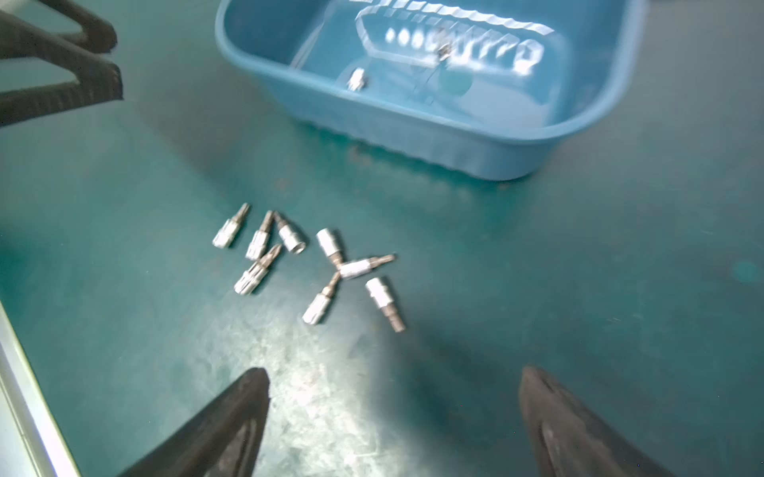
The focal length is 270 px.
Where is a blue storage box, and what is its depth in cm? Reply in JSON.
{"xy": [489, 76], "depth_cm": 22.3}
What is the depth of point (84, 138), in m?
0.25
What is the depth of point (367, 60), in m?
0.24
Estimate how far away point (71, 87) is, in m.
0.12
